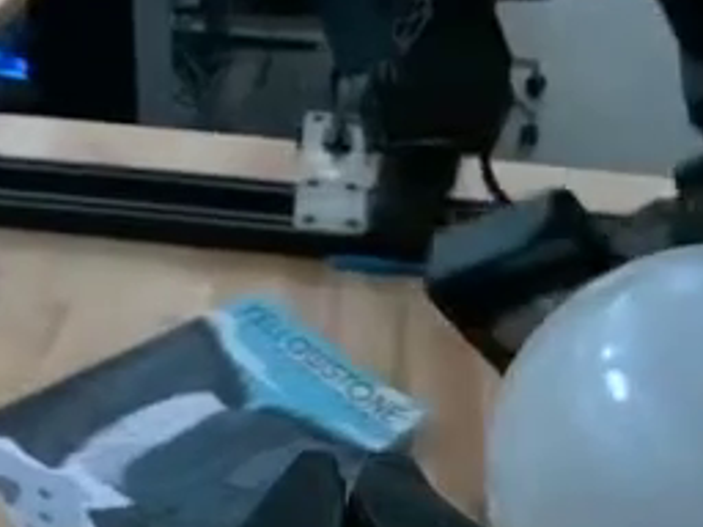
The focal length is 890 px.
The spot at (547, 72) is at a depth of 2.619 meters.
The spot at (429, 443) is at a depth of 0.498 meters.
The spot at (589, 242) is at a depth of 0.192 meters.
